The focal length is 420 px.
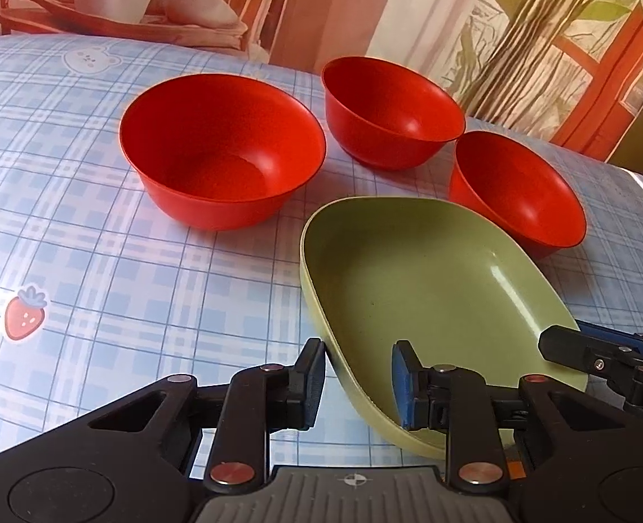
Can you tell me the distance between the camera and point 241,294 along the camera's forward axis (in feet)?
0.668

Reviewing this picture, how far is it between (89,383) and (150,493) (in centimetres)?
12.7

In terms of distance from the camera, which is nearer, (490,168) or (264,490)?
(264,490)

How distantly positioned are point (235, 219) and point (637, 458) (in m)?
0.182

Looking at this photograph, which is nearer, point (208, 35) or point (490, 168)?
point (490, 168)

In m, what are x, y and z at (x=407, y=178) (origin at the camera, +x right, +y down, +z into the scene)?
(0.061, -0.060, 0.295)

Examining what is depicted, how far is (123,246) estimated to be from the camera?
0.658ft

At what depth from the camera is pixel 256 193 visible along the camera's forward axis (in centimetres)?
24.1

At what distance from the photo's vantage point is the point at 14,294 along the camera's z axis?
0.166 m

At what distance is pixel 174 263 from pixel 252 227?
0.049 meters

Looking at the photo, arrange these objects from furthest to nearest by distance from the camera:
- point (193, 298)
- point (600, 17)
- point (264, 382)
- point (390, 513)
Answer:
1. point (600, 17)
2. point (193, 298)
3. point (264, 382)
4. point (390, 513)

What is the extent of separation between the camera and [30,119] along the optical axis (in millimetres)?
232

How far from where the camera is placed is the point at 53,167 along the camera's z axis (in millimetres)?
215

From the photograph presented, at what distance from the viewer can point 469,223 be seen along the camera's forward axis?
0.223 meters

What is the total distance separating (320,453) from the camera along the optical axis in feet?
0.549

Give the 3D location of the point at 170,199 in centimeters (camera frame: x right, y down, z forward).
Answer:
(-6.8, -2.7, 17.9)

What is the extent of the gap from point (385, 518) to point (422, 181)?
0.272 meters

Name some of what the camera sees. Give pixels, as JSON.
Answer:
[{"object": "green plate", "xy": [438, 286]}]
